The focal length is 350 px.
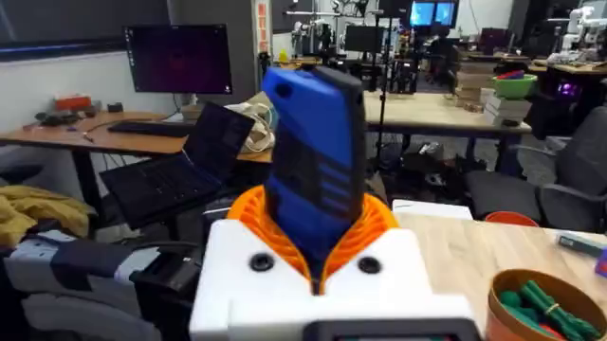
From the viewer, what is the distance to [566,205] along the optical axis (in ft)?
4.198

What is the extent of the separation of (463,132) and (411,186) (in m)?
0.517

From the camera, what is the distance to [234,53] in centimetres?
275.7

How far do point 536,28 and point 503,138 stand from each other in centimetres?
412.6

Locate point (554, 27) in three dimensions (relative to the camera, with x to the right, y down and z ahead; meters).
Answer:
(3.270, -1.828, 4.594)

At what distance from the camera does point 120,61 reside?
99.18 inches

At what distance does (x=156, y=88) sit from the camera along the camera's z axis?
1.905 metres

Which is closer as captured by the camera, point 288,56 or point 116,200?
point 116,200

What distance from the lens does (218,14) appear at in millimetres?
2686

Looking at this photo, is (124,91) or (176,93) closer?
(176,93)

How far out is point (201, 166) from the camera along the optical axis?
1035 millimetres

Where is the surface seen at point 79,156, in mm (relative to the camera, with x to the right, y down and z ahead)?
(-1400, -53, 2123)

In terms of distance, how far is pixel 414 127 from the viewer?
1.920 metres

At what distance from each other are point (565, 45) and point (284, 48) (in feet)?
11.151

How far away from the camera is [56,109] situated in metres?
1.987

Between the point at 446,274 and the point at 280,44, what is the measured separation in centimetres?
445.9

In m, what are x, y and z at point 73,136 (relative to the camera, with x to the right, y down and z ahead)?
(-1.138, -0.139, 1.684)

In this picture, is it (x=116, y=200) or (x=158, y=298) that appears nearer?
(x=158, y=298)

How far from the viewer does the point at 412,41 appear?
5.377 meters

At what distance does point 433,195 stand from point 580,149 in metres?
0.775

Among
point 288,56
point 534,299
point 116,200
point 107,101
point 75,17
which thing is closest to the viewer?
point 534,299

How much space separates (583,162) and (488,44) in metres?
4.437

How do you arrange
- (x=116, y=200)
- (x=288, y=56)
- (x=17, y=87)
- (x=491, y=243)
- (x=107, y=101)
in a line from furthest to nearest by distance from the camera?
(x=288, y=56), (x=107, y=101), (x=17, y=87), (x=116, y=200), (x=491, y=243)
